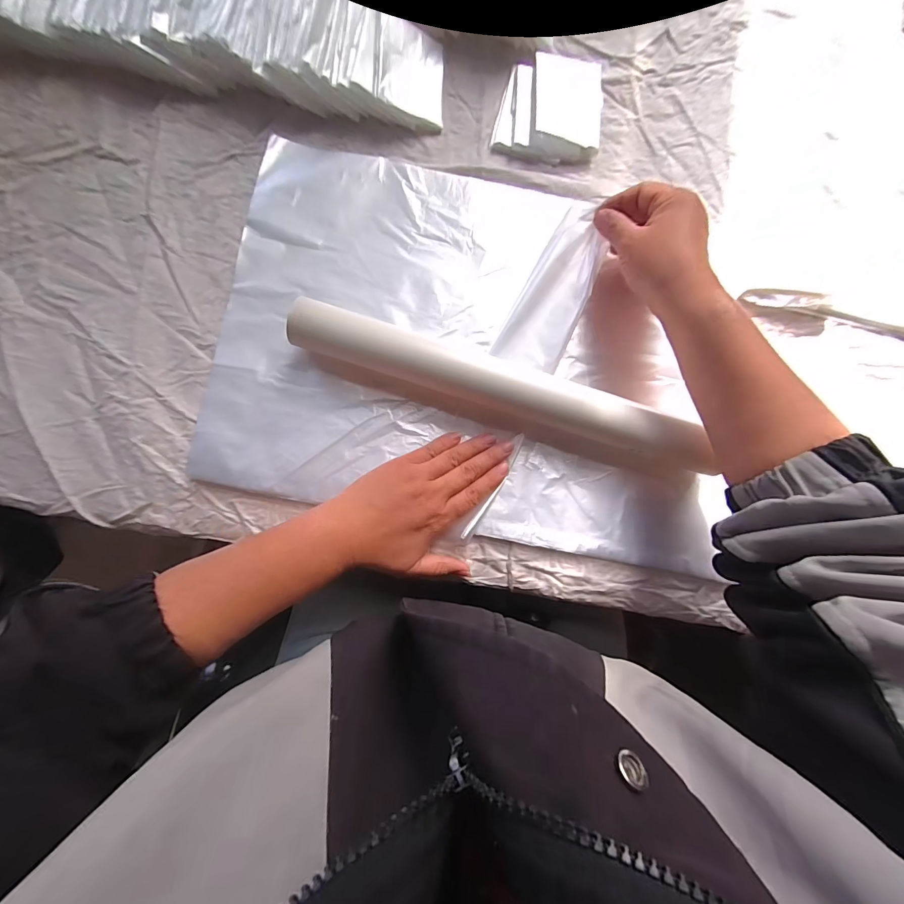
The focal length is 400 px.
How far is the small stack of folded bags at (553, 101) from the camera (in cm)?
37.0
